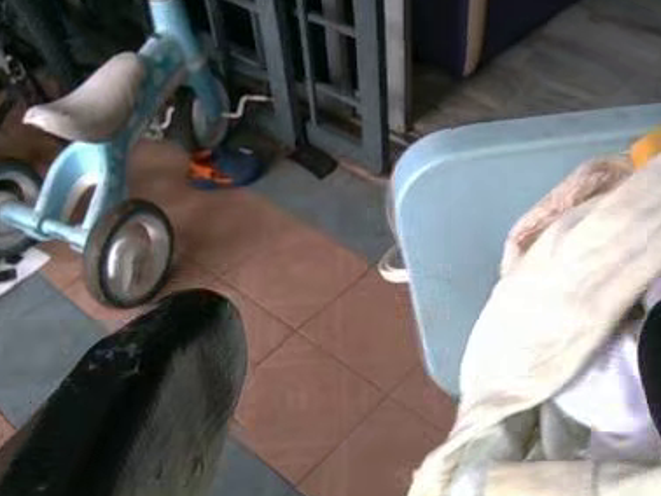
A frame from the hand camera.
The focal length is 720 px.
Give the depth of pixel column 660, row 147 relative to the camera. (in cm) Maybe 32.1 cm.
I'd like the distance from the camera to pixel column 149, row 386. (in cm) Pixel column 149, row 386 sits about 7.3 cm away.
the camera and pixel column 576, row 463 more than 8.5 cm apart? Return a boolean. True
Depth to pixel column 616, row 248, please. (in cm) 25.6 cm from the camera.
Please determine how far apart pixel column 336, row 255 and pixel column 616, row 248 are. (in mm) Just about 971 mm.
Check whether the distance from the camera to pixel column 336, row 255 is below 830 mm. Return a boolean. False
